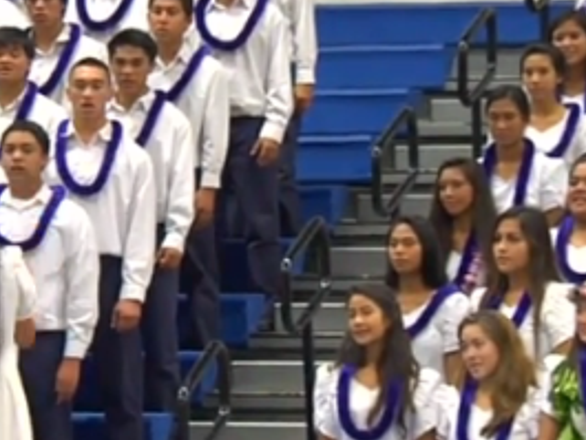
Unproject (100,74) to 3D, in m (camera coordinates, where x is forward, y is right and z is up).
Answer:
(11.57, -0.77, 0.58)

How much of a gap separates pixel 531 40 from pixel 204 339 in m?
3.81

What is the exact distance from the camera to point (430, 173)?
1386 centimetres

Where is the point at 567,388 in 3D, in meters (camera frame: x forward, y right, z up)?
(10.11, 0.95, -0.59)

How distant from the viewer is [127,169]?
38.0 feet

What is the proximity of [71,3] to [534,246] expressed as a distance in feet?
11.4

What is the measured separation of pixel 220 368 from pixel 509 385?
1.57 m

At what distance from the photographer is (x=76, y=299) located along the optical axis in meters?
11.1

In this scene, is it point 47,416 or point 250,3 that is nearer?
point 47,416

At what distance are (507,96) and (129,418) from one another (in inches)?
79.5

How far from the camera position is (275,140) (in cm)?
1258

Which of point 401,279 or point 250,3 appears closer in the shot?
point 401,279

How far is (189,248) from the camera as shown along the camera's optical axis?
1213 cm

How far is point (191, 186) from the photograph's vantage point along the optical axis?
1188 centimetres

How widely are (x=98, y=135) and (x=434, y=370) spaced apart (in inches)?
74.1

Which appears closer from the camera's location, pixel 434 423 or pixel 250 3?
pixel 434 423

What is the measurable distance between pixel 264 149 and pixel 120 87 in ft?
2.71

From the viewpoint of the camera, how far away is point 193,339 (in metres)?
12.4

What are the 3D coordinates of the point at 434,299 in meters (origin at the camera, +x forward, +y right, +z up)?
(10.79, 0.53, -0.30)

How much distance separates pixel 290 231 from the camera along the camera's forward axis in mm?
13209

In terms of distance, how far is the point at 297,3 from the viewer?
13.4 m
